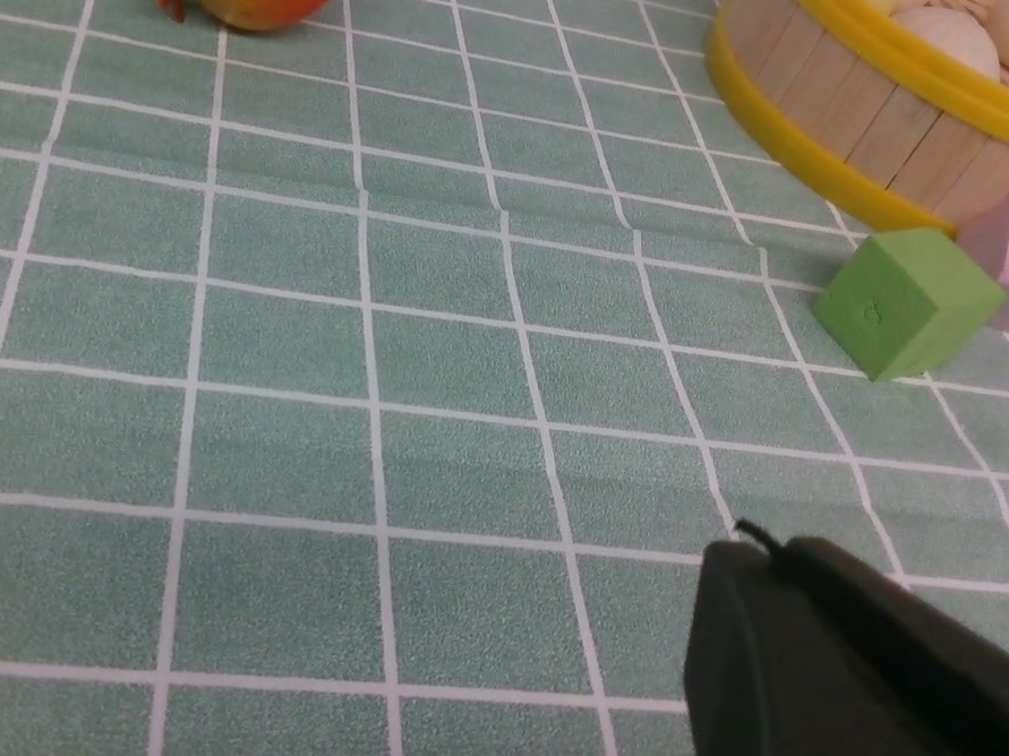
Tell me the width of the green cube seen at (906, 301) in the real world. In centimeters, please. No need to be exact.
5 cm
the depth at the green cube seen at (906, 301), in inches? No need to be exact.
12 in
